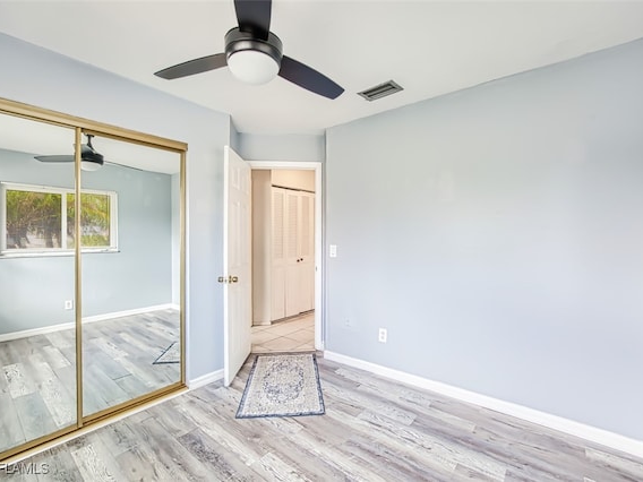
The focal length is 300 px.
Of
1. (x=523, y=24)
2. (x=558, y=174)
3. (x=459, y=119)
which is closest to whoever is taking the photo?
(x=523, y=24)

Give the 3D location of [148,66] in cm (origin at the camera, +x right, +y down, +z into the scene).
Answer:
(-117, -119, 210)

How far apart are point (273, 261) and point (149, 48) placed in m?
2.98

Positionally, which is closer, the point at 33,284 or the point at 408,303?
the point at 33,284

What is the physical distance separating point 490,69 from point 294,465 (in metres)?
2.82

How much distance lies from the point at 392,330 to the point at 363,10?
2.41 meters

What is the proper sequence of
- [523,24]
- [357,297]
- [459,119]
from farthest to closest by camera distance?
[357,297] > [459,119] > [523,24]

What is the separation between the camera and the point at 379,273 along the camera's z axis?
2874mm

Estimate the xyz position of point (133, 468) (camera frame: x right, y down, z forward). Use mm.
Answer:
(-1051, 1278, 1736)

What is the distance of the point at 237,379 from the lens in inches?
110

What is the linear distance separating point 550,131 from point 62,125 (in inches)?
127

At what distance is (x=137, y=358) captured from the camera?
2606 mm

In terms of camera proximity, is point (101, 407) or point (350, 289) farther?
point (350, 289)

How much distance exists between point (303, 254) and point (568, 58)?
3.89 m

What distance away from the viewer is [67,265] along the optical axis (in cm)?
212

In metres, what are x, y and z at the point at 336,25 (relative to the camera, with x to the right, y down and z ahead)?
(0.09, -1.18, 1.64)

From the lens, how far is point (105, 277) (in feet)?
7.64

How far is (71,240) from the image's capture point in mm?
2128

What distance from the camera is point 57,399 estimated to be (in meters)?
2.12

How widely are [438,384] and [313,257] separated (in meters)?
3.05

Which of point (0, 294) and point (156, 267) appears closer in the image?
point (0, 294)

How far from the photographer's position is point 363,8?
1.51m

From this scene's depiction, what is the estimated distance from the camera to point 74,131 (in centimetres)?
209
